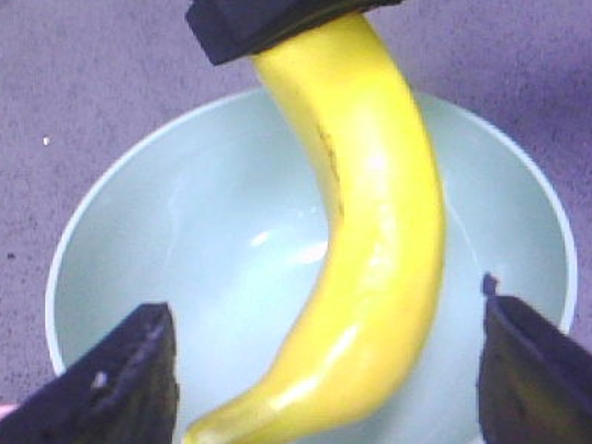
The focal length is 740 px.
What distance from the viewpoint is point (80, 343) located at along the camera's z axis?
28.1 centimetres

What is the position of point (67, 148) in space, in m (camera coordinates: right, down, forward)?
(-0.146, -0.047, 0.479)

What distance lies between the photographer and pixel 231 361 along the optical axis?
33.7 cm

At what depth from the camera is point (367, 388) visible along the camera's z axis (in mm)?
235

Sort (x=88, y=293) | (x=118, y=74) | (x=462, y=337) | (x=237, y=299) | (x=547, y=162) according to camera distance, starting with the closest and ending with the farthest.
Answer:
(x=88, y=293) → (x=462, y=337) → (x=237, y=299) → (x=547, y=162) → (x=118, y=74)

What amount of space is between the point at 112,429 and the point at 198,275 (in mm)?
266

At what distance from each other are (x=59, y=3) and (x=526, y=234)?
1.470ft

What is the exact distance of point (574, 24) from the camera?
20.24 inches

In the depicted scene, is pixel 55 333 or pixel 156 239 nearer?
pixel 55 333

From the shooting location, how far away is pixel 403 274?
24.2cm

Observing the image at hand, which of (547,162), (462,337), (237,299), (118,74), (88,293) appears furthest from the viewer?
(118,74)

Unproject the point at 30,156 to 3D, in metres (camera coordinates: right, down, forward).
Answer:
(-0.167, -0.042, 0.478)

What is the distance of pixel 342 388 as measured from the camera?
233 mm

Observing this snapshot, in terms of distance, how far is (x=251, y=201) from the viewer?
0.363 m

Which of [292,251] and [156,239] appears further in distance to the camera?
[292,251]

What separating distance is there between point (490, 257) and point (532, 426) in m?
0.236

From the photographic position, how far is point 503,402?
10.3cm

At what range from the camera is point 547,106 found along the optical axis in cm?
46.2

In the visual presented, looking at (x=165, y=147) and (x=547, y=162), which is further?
(x=547, y=162)

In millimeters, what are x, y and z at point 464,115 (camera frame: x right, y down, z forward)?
(72, -46, 314)

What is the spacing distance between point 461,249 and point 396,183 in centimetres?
9.9

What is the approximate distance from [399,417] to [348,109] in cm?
13.1

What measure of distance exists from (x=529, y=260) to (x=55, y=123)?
1.094 ft
